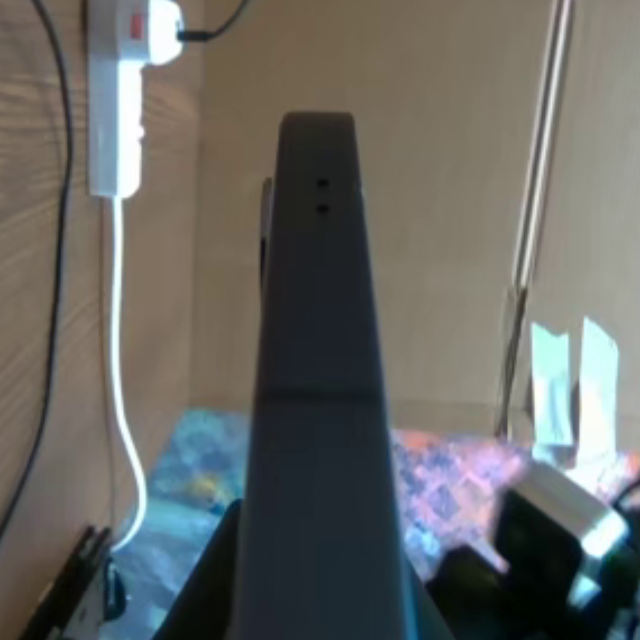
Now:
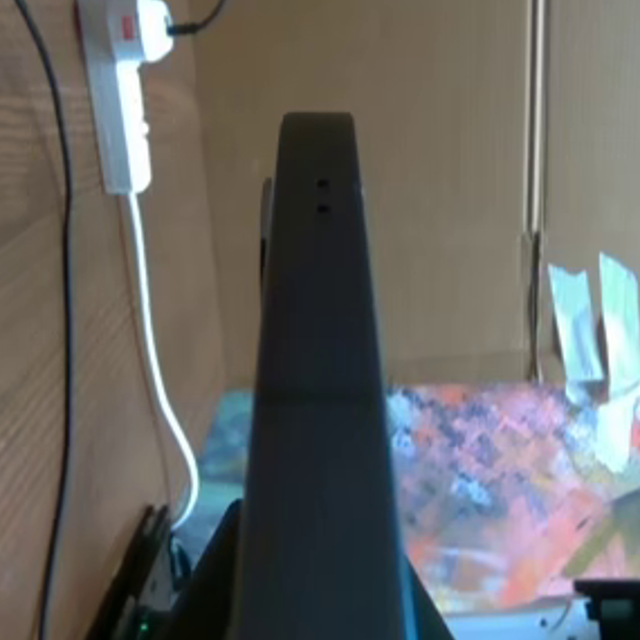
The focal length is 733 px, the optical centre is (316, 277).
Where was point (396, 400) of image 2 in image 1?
hidden
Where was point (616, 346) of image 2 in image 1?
[589, 413]
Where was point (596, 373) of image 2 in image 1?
[565, 438]
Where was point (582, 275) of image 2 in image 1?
[564, 336]
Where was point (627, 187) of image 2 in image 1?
[621, 255]
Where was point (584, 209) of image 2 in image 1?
[575, 271]
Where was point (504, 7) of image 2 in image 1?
[520, 58]
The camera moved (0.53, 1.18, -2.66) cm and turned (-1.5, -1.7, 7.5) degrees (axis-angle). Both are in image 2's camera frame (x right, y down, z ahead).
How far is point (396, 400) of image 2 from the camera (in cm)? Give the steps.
Match in image 1: hidden, so can't triangulate
Depth ~ 107.2 cm
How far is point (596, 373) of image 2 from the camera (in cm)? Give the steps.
Match in image 1: (565, 438)
Lens distortion: small
Corrected for the turn = (565, 438) rotated by (1.5, 1.7, -7.5) degrees = (606, 384)
Disparity in y = 384 - 373 = 11 px
Pixels from centre = 384 - 277 = 107 px
Depth = (focal length * move down - pixels from centre * move ahead) / disparity = (733 * 1.18 - 107 * (-2.66)) / 11 = (864.94 - (-284.62)) / 11 = 1149.56 / 11 = 104.5 cm
